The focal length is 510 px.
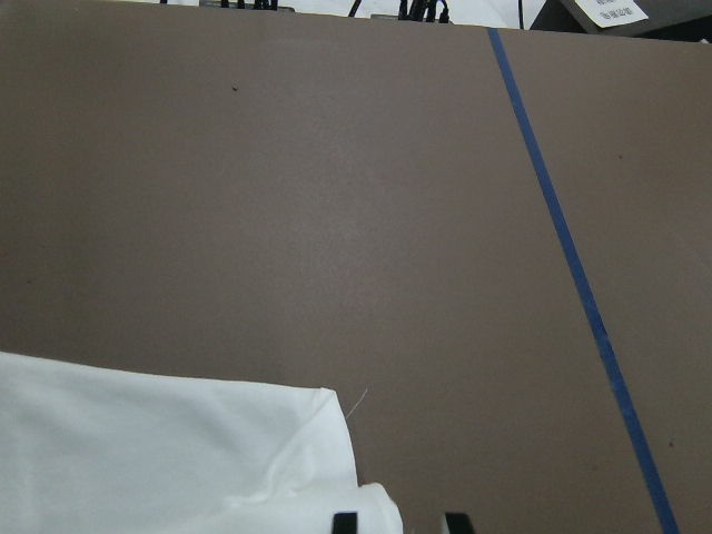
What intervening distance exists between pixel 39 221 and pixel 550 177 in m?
0.331

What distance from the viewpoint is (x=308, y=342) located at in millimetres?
282

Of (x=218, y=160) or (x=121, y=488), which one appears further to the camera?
(x=218, y=160)

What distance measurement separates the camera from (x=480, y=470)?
27.2cm

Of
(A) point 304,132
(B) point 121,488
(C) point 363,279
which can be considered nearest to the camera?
(B) point 121,488

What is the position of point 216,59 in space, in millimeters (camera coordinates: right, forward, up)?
(-98, 358, 143)

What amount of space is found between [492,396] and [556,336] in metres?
0.062

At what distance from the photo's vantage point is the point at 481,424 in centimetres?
28.3

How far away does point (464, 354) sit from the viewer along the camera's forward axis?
29.9cm

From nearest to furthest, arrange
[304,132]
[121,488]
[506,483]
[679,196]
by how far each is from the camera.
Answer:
[121,488] → [506,483] → [304,132] → [679,196]

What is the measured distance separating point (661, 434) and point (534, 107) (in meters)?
0.250

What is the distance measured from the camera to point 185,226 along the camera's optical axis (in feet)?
0.972

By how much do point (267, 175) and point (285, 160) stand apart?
0.017m

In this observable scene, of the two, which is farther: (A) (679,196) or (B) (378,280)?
(A) (679,196)

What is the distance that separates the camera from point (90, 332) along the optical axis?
260 mm

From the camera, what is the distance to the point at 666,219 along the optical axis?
38.2cm

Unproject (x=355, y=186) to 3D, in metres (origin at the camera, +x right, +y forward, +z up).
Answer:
(-0.001, 0.335, 0.052)

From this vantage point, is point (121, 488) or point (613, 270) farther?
point (613, 270)

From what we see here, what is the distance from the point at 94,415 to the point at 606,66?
0.470 meters

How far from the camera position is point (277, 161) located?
13.02 inches

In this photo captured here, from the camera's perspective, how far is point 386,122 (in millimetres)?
365

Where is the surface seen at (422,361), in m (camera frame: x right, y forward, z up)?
(0.037, 0.292, -0.054)

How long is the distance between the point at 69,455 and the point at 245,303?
108 mm
